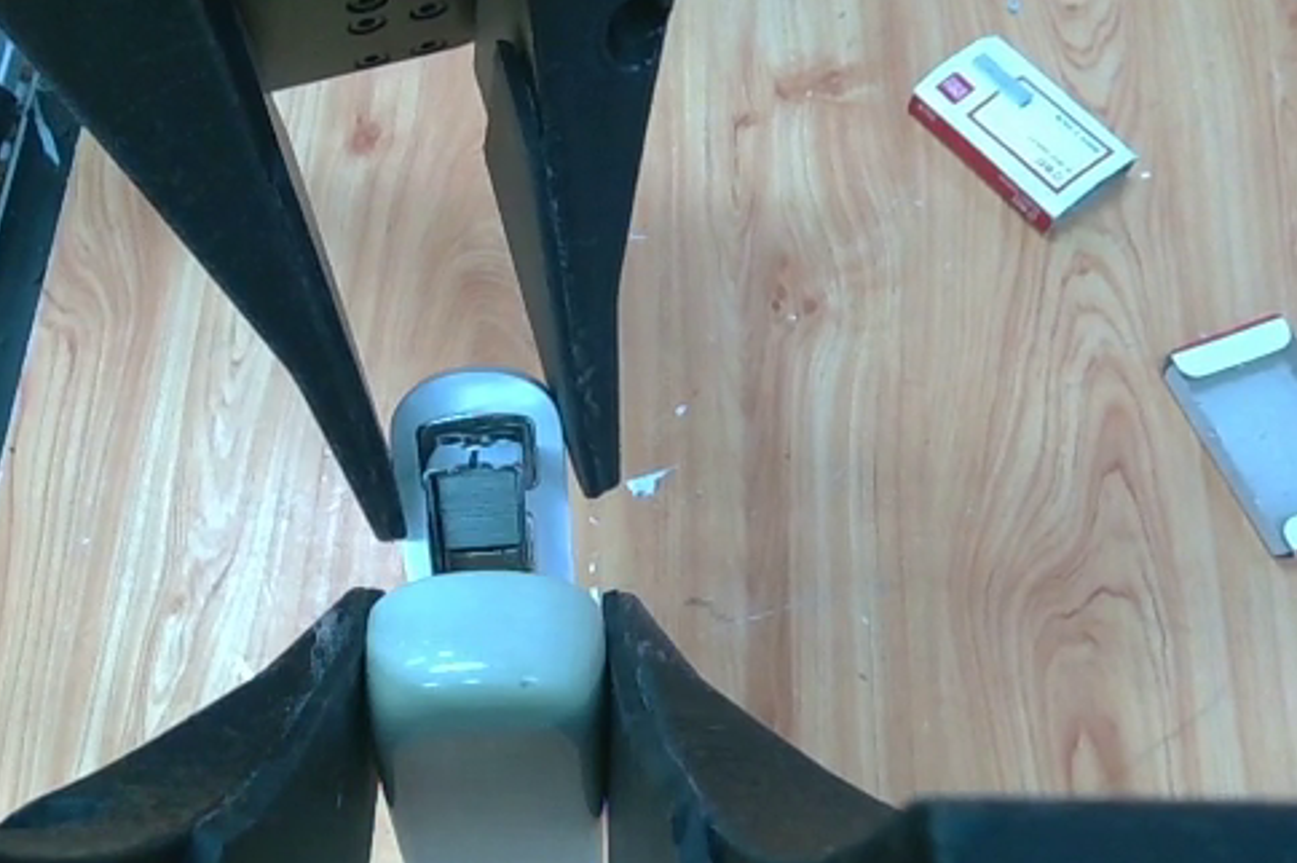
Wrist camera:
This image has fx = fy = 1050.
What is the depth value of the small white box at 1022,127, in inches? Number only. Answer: 14.0
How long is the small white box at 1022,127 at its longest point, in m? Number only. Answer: 0.069
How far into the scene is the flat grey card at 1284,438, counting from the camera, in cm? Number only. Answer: 31.9
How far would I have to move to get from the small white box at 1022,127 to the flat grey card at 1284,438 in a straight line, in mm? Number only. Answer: 131
